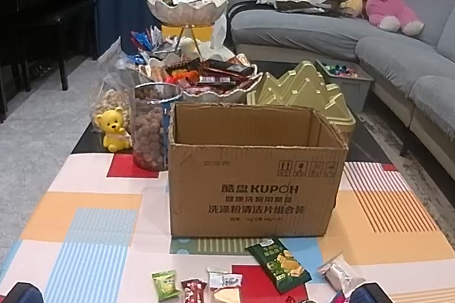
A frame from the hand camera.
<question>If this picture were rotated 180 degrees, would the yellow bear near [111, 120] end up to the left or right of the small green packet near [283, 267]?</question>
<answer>right</answer>
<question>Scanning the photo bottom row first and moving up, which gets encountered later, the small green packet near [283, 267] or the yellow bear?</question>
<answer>the yellow bear</answer>
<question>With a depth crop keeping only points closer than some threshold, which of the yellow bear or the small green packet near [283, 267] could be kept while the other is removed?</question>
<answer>the small green packet</answer>
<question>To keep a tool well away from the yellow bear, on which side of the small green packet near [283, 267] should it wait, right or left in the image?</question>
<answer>right</answer>
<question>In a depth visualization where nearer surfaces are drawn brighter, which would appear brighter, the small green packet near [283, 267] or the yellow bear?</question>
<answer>the small green packet</answer>
